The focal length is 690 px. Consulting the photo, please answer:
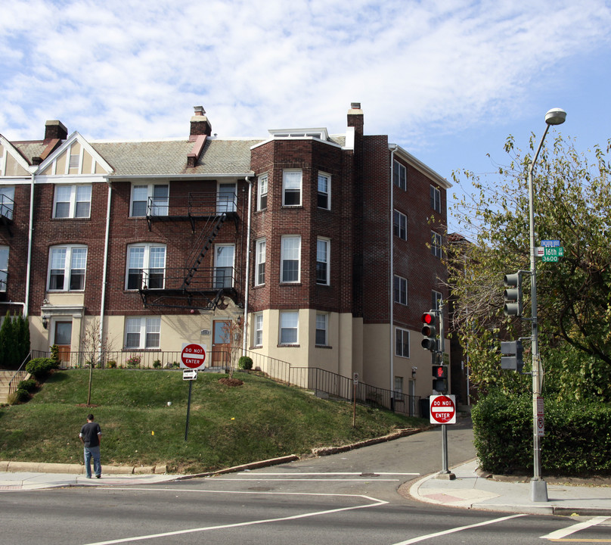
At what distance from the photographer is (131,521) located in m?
10.9

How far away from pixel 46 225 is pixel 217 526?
26380mm

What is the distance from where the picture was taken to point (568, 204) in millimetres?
17844

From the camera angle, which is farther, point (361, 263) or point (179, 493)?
point (361, 263)

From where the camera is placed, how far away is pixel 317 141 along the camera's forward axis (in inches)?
1236

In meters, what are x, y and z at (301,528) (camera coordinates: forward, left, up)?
(10.56, 0.06, -3.91)

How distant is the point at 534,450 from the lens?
14680mm

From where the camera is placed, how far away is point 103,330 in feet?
106

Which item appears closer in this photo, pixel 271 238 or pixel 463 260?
pixel 463 260

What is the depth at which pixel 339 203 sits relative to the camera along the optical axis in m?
31.8

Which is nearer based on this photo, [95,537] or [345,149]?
[95,537]

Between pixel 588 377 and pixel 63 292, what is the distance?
2413cm

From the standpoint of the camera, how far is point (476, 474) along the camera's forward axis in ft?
58.5

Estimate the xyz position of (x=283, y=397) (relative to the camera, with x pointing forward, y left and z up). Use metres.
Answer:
(25.45, 0.79, -4.58)

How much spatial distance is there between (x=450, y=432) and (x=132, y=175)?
18.7 meters

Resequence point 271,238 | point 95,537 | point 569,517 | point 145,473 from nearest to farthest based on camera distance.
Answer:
point 95,537
point 569,517
point 145,473
point 271,238

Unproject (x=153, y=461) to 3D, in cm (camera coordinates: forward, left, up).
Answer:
(1914, 420, -523)

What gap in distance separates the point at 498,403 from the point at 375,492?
4.14 metres

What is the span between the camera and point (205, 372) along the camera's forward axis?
27.2 m

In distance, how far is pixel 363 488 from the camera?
53.3 feet

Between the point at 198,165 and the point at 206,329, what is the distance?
8.21 meters

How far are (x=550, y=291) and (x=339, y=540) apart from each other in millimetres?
10805

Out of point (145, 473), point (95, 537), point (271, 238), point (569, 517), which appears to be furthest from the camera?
point (271, 238)
